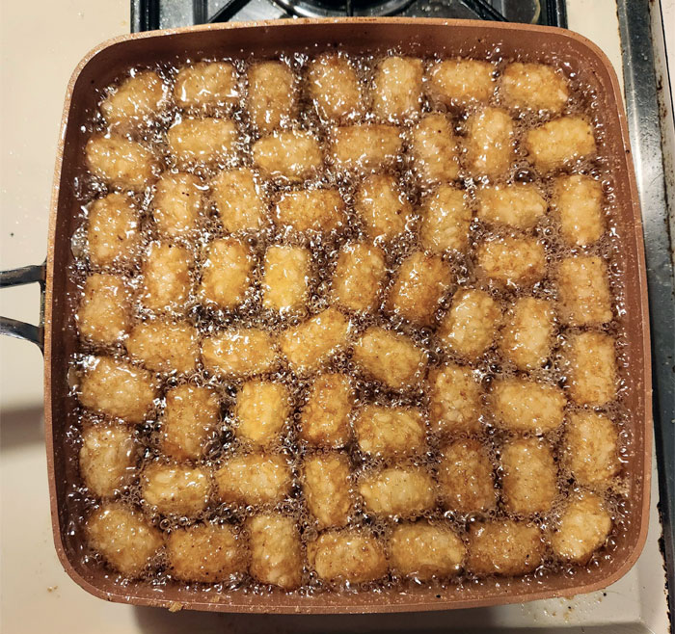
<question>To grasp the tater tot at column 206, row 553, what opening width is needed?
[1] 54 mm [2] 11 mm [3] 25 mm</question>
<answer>3</answer>
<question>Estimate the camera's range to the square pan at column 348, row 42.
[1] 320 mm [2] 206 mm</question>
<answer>1</answer>
